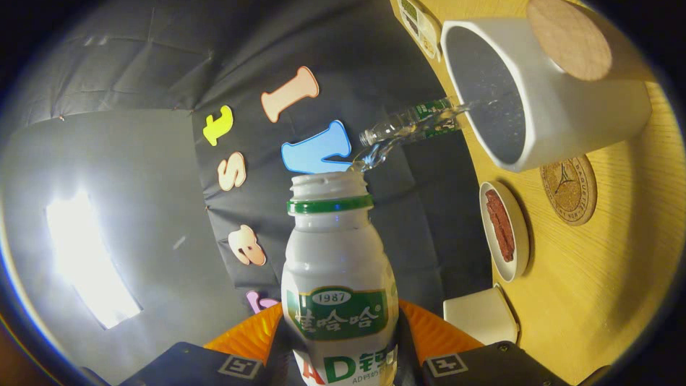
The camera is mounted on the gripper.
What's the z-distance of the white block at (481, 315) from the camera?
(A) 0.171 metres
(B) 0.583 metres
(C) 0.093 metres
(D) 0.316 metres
(D) 0.316 metres
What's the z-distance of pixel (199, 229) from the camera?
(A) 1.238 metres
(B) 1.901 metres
(A) 1.238 metres
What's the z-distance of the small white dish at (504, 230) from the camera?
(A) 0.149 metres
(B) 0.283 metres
(B) 0.283 metres
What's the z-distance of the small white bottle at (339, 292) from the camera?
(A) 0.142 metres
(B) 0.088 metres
(B) 0.088 metres
